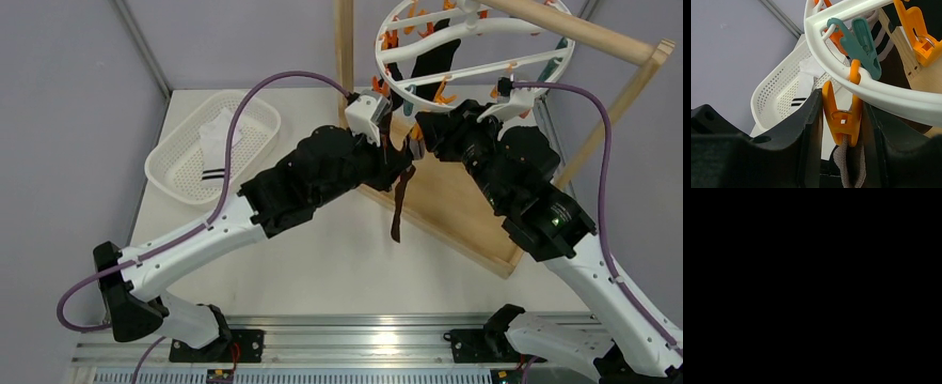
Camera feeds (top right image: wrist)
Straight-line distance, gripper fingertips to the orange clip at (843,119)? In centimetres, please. 1.5 cm
